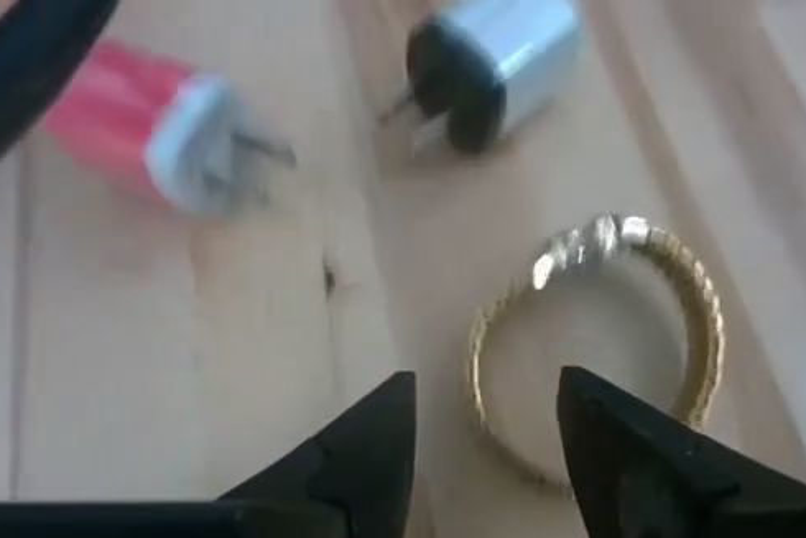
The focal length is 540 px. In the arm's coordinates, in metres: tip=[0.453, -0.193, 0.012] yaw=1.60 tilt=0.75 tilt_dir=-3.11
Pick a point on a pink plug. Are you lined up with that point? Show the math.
Pink plug: at (147, 122)
Going straight down, the gripper lands at: (489, 408)
Offset right in the image ≈ -0.073 m
Offset up in the image ≈ 0.055 m
Image right, in the arm's axes = (cos(yaw), sin(yaw)) = (cos(1.60), sin(1.60)) = (-0.029, 1.000)
Image up, in the arm's axes = (-sin(yaw), cos(yaw)) = (-1.000, -0.029)
Move = offset right · image right + offset up · image up = -0.073 · (-0.029, 1.000) + 0.055 · (-1.000, -0.029) = (-0.053, -0.075) m
Target = tip + move = (0.453, -0.193) + (-0.053, -0.075) = (0.400, -0.268) m
Length of the move = √((-0.053)² + (-0.075)²) = 0.092 m
Lined up (within 0.02 m)? 0.092 ≥ 0.02, so no
